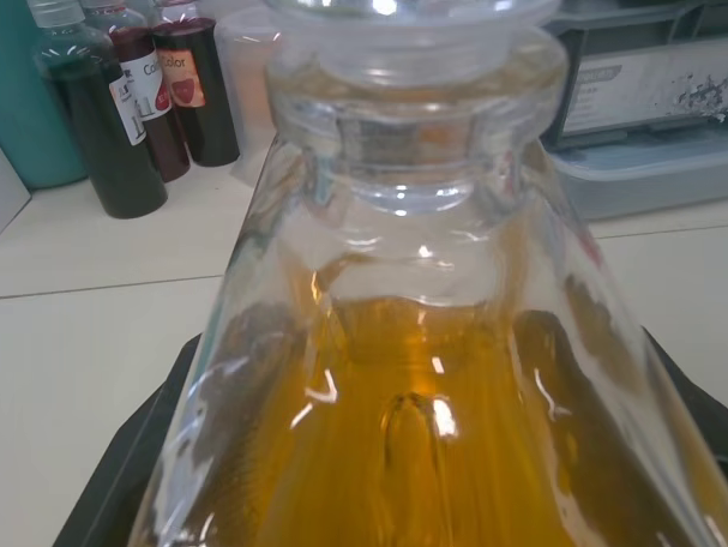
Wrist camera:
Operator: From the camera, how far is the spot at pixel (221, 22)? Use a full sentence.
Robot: The camera is separated from the spot at pixel (221, 22) by 25.5 cm.
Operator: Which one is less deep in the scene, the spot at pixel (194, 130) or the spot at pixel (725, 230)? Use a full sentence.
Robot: Between the spot at pixel (194, 130) and the spot at pixel (725, 230), the one closer to the camera is the spot at pixel (725, 230).
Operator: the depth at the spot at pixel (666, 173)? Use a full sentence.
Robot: The spot at pixel (666, 173) appears at a camera distance of 23.3 cm.
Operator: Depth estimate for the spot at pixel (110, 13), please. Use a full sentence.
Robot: The distance from the camera to the spot at pixel (110, 13) is 26.1 cm.
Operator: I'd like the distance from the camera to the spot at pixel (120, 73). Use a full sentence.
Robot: The estimated depth of the spot at pixel (120, 73) from the camera is 24.9 cm.
